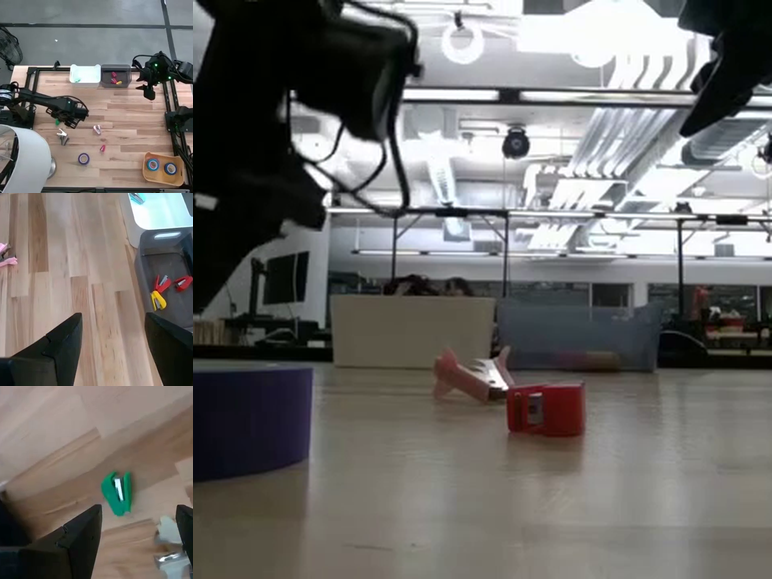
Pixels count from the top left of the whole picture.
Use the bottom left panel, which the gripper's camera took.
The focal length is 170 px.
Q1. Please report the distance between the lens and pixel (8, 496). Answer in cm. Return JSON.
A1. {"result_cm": 22.9}

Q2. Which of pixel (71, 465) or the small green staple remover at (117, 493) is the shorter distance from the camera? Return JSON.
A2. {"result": "small green staple remover at (117, 493)"}

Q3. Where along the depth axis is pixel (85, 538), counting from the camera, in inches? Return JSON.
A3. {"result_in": 3.0}

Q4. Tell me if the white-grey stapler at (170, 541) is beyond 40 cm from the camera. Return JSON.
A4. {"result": false}

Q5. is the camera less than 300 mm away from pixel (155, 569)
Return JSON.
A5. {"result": true}

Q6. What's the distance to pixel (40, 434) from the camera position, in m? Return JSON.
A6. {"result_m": 0.175}

